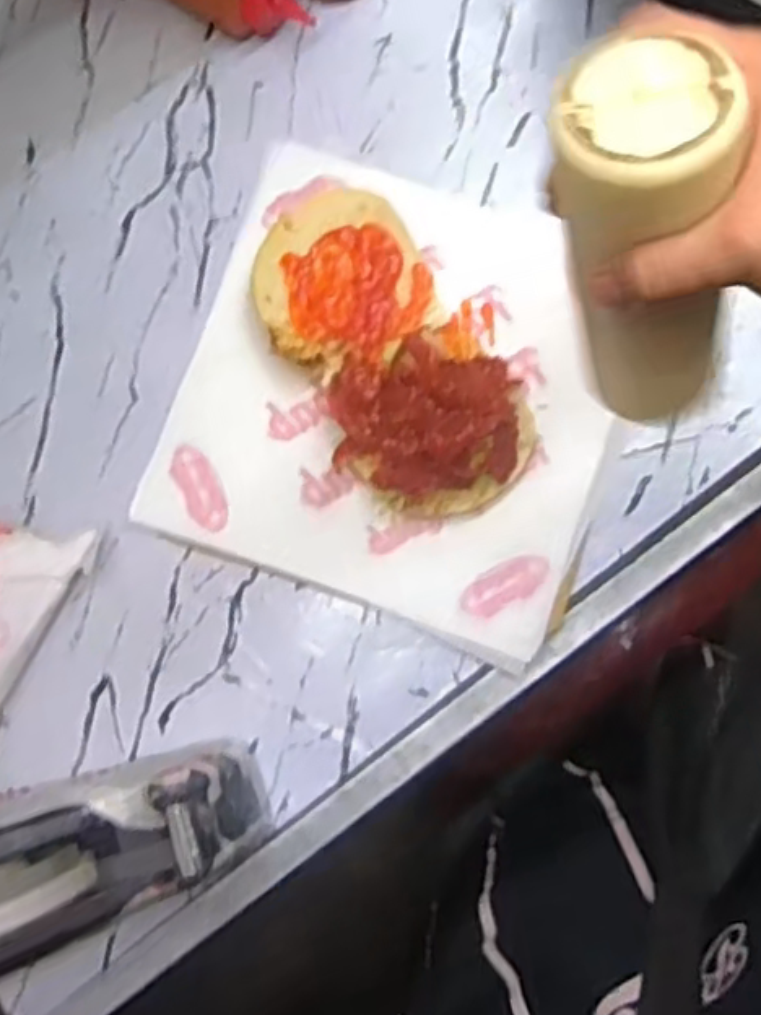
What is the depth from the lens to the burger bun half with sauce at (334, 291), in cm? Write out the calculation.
Edge pixels: (292, 194), (385, 357)
Real span across the line of sight ≈ 11.2 cm
Span in pixels = sqrt((385 - 292)^2 + (357 - 194)^2) = 188 px
Focal length ≈ 960 px
Depth = focal length * real span / span in pixels = 960 * 11.2 / 188 = 57.2 cm
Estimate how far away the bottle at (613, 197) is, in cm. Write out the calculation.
Edge pixels: (650, 32), (650, 423)
Real span across the line of sight ≈ 14.6 cm
Span in pixels = 423 - 32 = 391 px
Depth = focal length * real span / span in pixels = 960 * 14.6 / 391 = 35.8 cm
